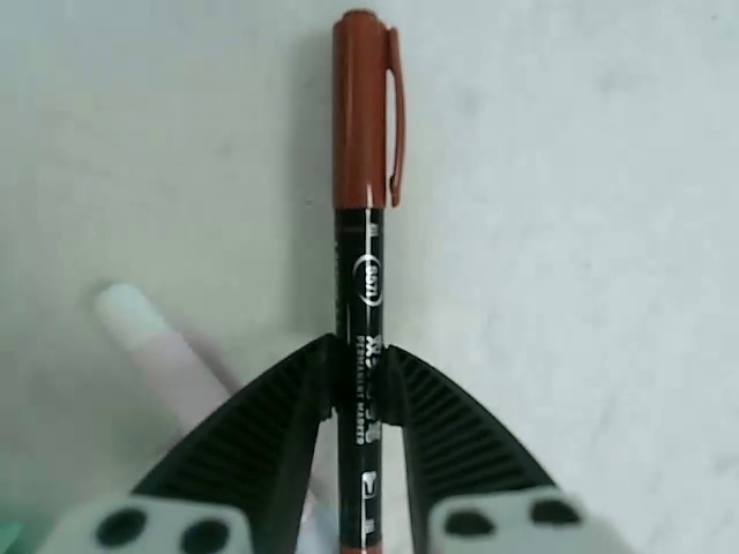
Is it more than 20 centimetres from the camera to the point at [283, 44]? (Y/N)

N

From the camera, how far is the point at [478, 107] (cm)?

The point at [478, 107] lies at roughly 13.3 centimetres from the camera.

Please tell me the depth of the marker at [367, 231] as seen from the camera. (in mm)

From the viewpoint of this photo, the marker at [367, 231] is 124 millimetres away.

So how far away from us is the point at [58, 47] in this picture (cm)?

The point at [58, 47] sits 12.6 centimetres from the camera.

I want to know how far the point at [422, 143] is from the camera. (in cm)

The camera sees the point at [422, 143] at a depth of 13.3 centimetres.

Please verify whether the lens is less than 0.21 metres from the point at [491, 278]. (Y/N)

Y

